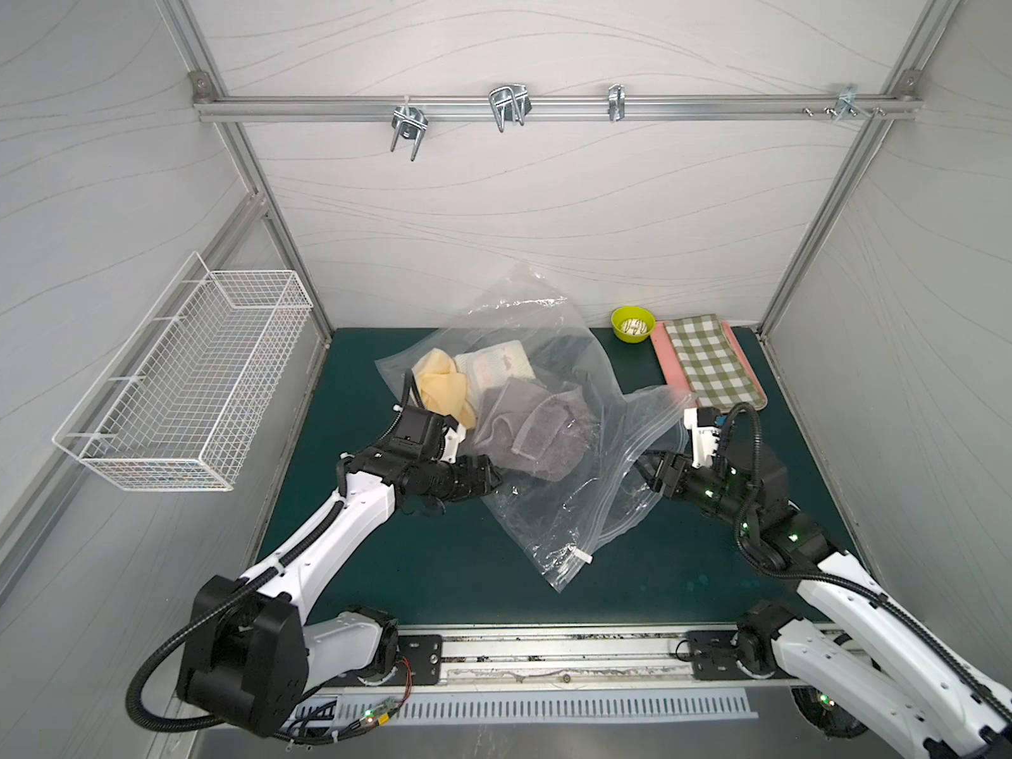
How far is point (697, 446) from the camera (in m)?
0.68
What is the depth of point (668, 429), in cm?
77.6
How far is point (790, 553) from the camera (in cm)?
54.4
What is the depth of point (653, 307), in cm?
123.1
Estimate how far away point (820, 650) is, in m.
0.61
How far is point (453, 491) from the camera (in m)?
0.73
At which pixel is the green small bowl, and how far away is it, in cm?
(631, 324), 121.4 cm
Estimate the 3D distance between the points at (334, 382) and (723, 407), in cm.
92.6
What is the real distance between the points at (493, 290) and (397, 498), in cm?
70.6
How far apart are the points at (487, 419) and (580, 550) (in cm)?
31.2
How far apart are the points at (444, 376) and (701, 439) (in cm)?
62.9
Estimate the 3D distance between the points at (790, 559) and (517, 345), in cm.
75.1
